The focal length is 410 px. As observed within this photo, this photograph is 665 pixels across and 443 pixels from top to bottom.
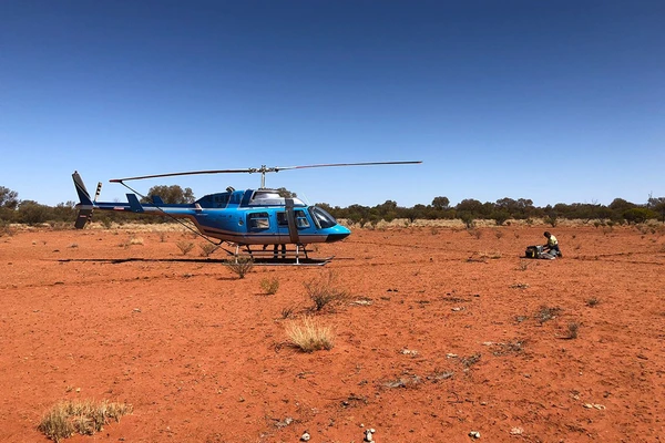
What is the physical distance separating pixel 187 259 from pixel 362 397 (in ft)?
51.7

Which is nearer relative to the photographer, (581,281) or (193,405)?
(193,405)

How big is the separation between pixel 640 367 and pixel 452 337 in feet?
8.18

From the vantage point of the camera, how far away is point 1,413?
4.58m

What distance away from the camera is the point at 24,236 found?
3244 centimetres

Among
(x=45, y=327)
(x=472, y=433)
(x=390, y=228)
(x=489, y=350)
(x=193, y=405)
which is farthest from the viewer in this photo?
(x=390, y=228)

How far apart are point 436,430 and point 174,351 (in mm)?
4248

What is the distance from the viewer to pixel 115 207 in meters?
17.9

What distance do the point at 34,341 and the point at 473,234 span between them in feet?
109

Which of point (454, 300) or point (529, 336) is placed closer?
point (529, 336)

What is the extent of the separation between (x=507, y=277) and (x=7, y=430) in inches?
477

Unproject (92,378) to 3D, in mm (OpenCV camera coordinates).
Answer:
(-3237, 2116, 5500)

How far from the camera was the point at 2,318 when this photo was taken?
8383 mm

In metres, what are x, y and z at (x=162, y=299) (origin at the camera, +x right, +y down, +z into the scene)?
(-4.24, 1.95, 10.17)

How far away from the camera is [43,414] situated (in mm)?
4324

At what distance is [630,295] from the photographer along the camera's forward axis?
9.70 m

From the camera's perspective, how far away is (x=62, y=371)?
5707 millimetres

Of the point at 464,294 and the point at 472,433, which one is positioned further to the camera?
the point at 464,294

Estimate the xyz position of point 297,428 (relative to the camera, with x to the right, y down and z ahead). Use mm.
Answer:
(-361, 2139, 4219)

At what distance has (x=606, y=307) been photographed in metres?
8.57

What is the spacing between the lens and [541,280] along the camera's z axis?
11.8 meters

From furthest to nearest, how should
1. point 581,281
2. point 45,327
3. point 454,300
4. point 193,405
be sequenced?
point 581,281, point 454,300, point 45,327, point 193,405

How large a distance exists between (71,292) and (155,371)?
6.94 meters
